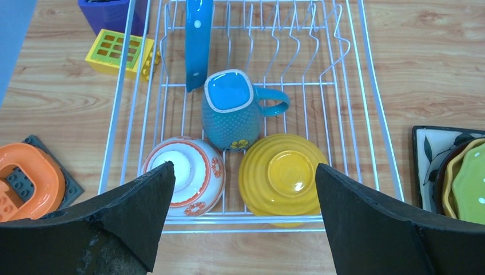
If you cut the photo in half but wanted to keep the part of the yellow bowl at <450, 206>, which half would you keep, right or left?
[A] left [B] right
B

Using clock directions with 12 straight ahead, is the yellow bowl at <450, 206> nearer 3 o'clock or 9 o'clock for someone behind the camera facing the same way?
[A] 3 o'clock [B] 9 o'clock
A

